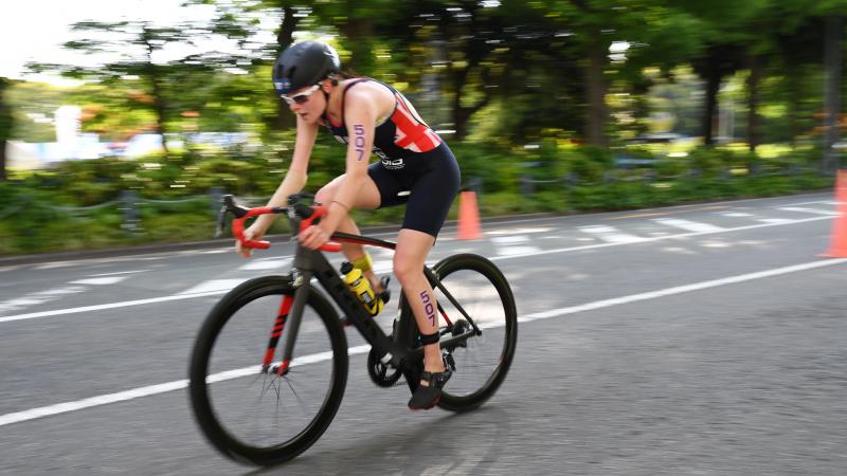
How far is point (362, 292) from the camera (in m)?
4.02
